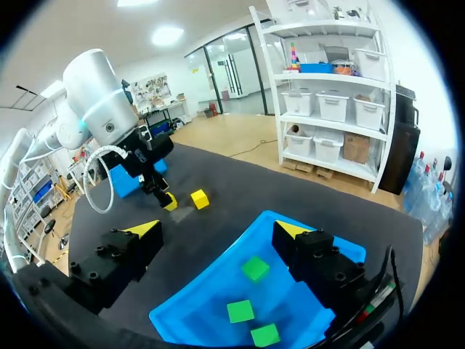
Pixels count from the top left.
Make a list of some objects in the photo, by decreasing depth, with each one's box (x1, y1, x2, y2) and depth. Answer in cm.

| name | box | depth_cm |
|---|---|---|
| white storage bin | [286, 125, 312, 156] | 130.8 |
| white storage bin | [282, 91, 312, 116] | 117.7 |
| white storage bin | [313, 129, 344, 164] | 110.4 |
| white storage bin | [316, 90, 349, 122] | 91.4 |
| white metal shelf | [279, 113, 388, 142] | 86.0 |
| blue box | [110, 159, 167, 198] | 46.1 |
| green cube | [241, 256, 270, 283] | 17.8 |

